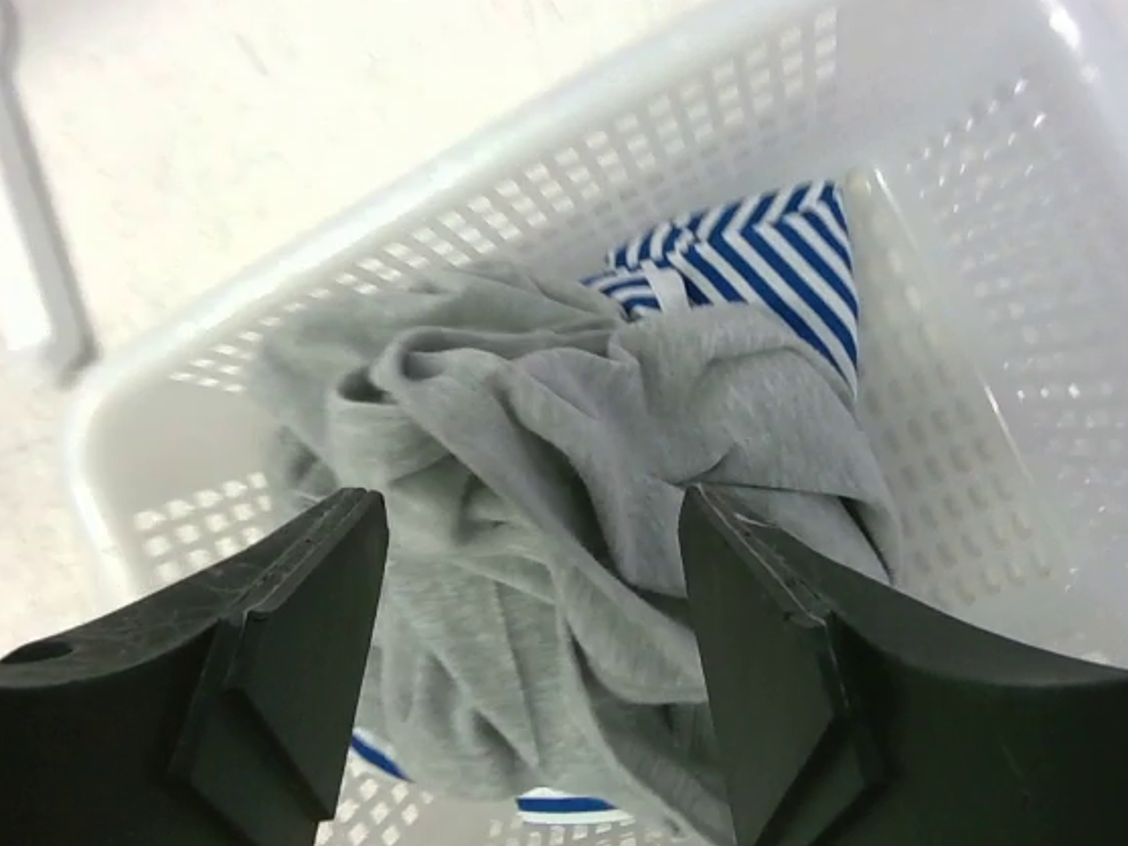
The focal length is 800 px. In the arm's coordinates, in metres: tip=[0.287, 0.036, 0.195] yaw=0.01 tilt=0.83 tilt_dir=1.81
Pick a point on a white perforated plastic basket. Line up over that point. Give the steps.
White perforated plastic basket: at (928, 57)
Going straight down, the gripper lands at: (567, 452)
Gap right in the picture ~ 0.095 m
Gap up in the picture ~ 0.113 m
Picture right, in the arm's axes = (cos(yaw), sin(yaw)) = (cos(0.01), sin(0.01)) = (1.000, 0.010)
Picture up, in the arm's axes = (-sin(yaw), cos(yaw)) = (-0.010, 1.000)
Move = gap right * picture right + gap up * picture up = 0.095 * (1.000, 0.010) + 0.113 * (-0.010, 1.000) = (0.094, 0.114) m
New position = tip + move = (0.287, 0.036) + (0.094, 0.114) = (0.381, 0.150) m
Length of the move = sqrt(0.094**2 + 0.114**2) = 0.148 m
Lined up before the move (within 0.02 m)? 0.148 >= 0.02, so no
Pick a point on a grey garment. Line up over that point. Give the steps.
Grey garment: at (531, 432)
Going straight down, the gripper lands at: (567, 452)
Gap right in the picture ~ -0.009 m
Gap up in the picture ~ 0.005 m
Picture right, in the arm's axes = (cos(yaw), sin(yaw)) = (cos(0.01), sin(0.01)) = (1.000, 0.010)
Picture up, in the arm's axes = (-sin(yaw), cos(yaw)) = (-0.010, 1.000)
Move = gap right * picture right + gap up * picture up = -0.009 * (1.000, 0.010) + 0.005 * (-0.010, 1.000) = (-0.009, 0.005) m
New position = tip + move = (0.287, 0.036) + (-0.009, 0.005) = (0.278, 0.041) m
Length of the move = sqrt((-0.009)**2 + 0.005**2) = 0.010 m
Lined up before the move (within 0.02 m)? 0.010 < 0.02, so yes
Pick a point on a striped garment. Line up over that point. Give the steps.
Striped garment: at (770, 249)
Going straight down, the gripper lands at: (567, 452)
Gap right in the picture ~ 0.052 m
Gap up in the picture ~ 0.059 m
Picture right, in the arm's axes = (cos(yaw), sin(yaw)) = (cos(0.01), sin(0.01)) = (1.000, 0.010)
Picture up, in the arm's axes = (-sin(yaw), cos(yaw)) = (-0.010, 1.000)
Move = gap right * picture right + gap up * picture up = 0.052 * (1.000, 0.010) + 0.059 * (-0.010, 1.000) = (0.051, 0.060) m
New position = tip + move = (0.287, 0.036) + (0.051, 0.060) = (0.338, 0.096) m
Length of the move = sqrt(0.051**2 + 0.060**2) = 0.079 m
Lined up before the move (within 0.02 m)? 0.079 >= 0.02, so no
